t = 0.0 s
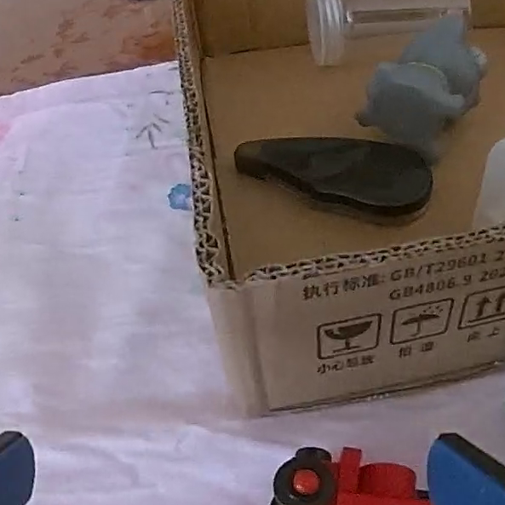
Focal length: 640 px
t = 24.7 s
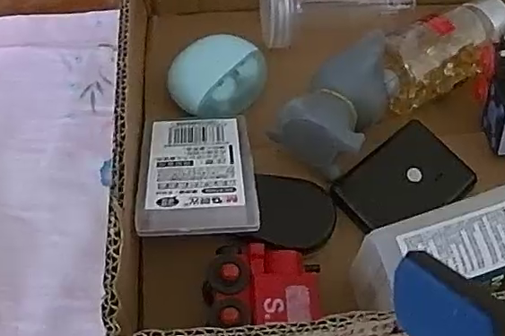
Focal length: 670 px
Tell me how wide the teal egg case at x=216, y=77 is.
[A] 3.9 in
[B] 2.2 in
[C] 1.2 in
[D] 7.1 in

[B] 2.2 in

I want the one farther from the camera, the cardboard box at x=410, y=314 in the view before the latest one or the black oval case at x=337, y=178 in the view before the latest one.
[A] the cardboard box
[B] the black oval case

[B] the black oval case

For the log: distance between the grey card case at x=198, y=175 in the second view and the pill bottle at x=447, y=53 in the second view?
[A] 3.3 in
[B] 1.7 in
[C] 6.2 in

[C] 6.2 in

